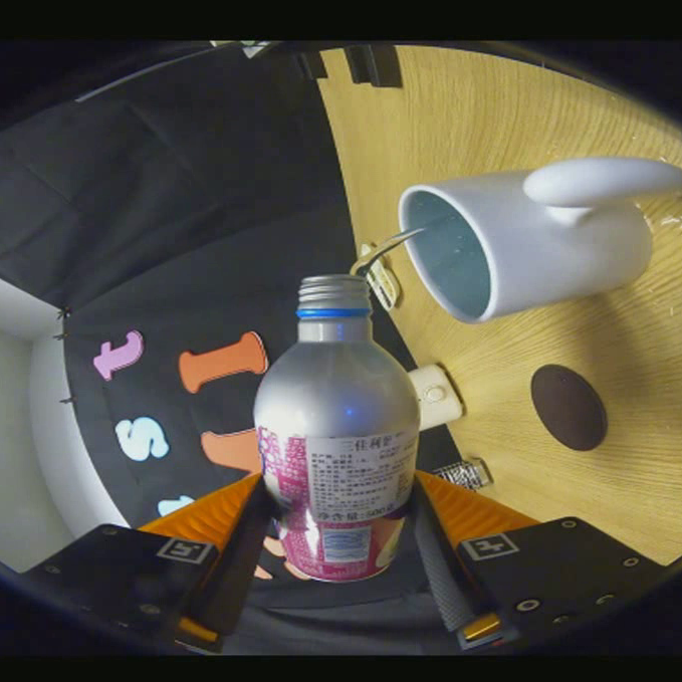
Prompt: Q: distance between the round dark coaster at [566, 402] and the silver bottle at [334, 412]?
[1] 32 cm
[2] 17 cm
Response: [2] 17 cm

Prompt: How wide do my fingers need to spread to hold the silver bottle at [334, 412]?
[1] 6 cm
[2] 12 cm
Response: [1] 6 cm

